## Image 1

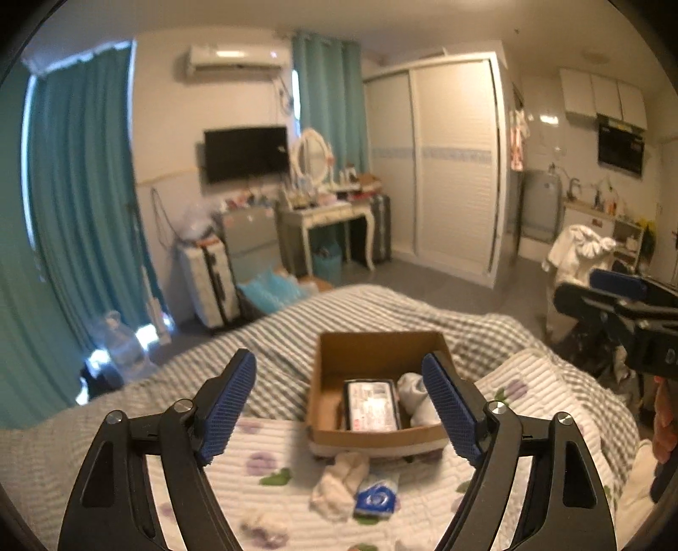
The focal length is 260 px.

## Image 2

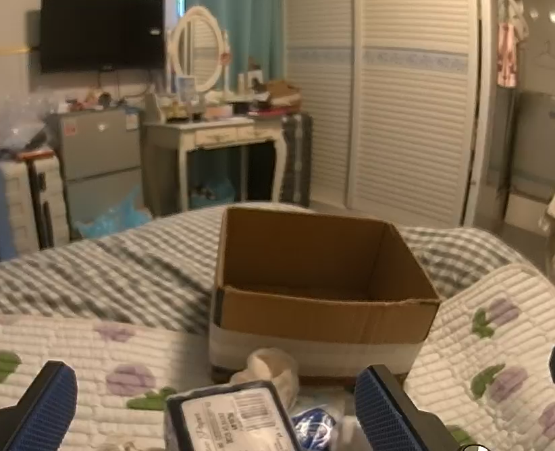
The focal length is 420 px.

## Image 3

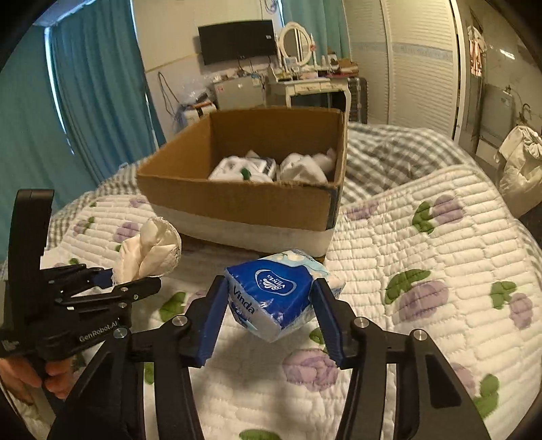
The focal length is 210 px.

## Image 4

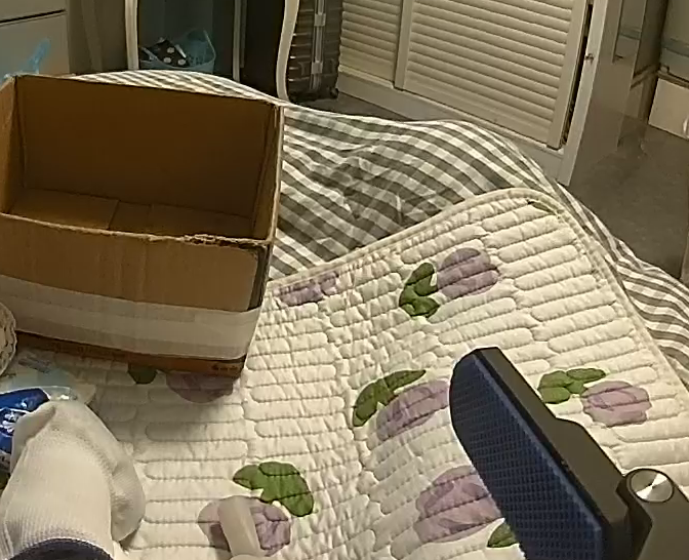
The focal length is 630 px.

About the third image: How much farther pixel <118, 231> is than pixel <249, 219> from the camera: 0.086 m.
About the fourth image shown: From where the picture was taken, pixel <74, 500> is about 0.210 m away.
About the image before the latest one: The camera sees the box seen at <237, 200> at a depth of 0.170 m.
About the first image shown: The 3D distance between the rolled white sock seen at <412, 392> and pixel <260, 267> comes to 1.630 m.
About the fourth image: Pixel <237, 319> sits 0.363 m from the camera.
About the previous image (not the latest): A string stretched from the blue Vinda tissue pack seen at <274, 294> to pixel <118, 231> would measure 0.299 m.
